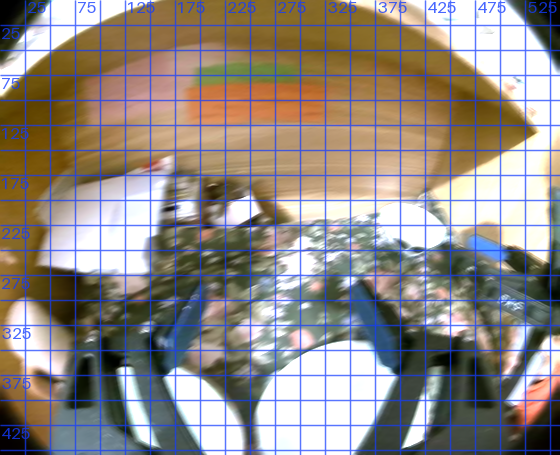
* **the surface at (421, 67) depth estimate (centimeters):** 25
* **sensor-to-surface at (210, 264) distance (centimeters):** 29
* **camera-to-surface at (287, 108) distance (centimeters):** 29
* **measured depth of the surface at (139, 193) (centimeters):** 23
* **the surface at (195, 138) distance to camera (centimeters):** 29
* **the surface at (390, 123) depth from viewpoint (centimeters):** 33
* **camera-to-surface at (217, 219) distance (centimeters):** 31
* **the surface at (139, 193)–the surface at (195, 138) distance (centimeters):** 12
